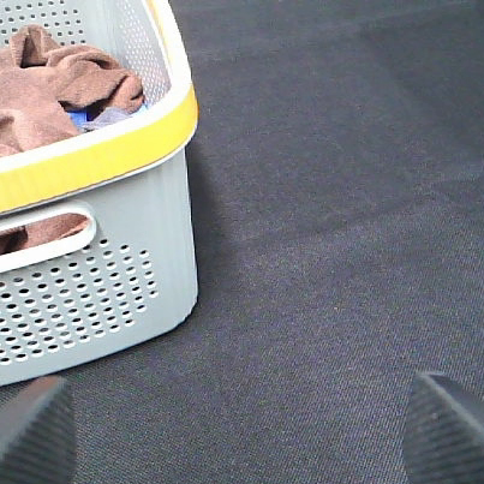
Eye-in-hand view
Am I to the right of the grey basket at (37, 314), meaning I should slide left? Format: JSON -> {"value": true}
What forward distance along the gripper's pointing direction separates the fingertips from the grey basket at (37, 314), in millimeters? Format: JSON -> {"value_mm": 220}
